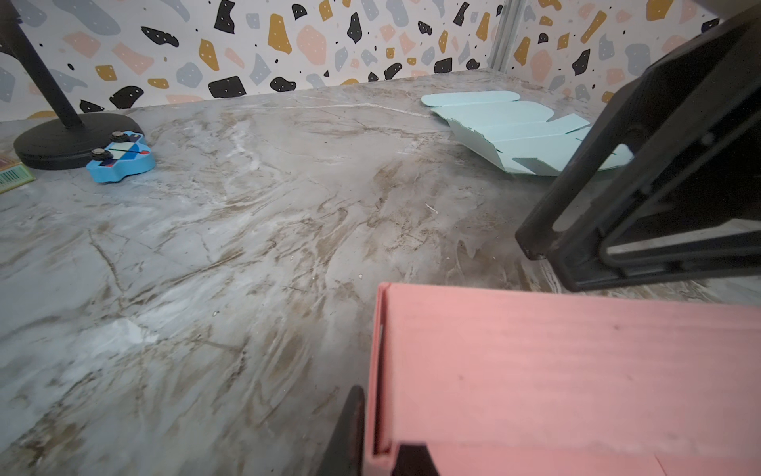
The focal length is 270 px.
Question: What left-right and up-down translation of the end effector aligns it with the blue toy, leaving depth alone, in millimeters?
Answer: 257 mm left, then 44 mm up

Question: Find the distance between the blue toy and the camera. [millimeters]
Answer: 279 mm

